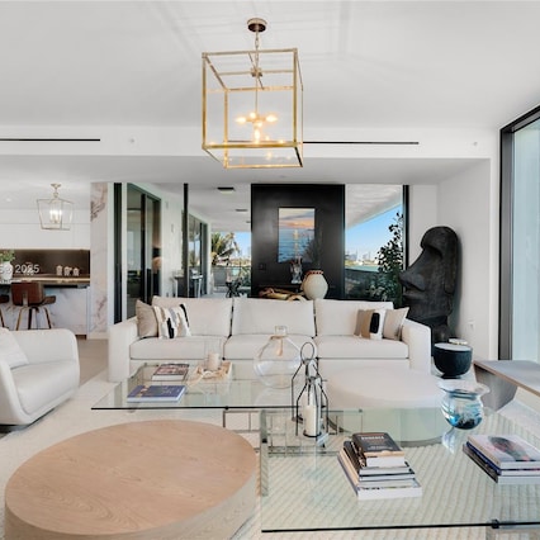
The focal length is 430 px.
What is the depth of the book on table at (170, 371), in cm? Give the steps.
Edges: (153, 371), (188, 371)
Physical size: about 24.5 cm
Size in pixels = 188 - 153 = 35 px
Distance = focal length * physical size / size in pixels = 430 * 24.5 / 35 = 301.0 cm
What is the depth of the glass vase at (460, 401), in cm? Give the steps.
Edges: (464, 379), (464, 430)
Physical size: about 25.0 cm
Size in pixels = 430 - 379 = 51 px
Distance = focal length * physical size / size in pixels = 430 * 25.0 / 51 = 210.8 cm
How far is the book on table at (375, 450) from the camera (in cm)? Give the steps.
Edges: (355, 450), (402, 451)
Physical size: about 18.8 cm
Size in pixels = sqrt((402 - 355)^2 + (451 - 450)^2) = 47 px
Distance = focal length * physical size / size in pixels = 430 * 18.8 / 47 = 172.0 cm
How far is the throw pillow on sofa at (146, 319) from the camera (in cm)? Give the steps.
Edges: (139, 299), (143, 338)
Physical size: about 38.6 cm
Size in pixels = sqrt((143 - 139)^2 + (338 - 299)^2) = 39 px
Distance = focal length * physical size / size in pixels = 430 * 38.6 / 39 = 425.6 cm
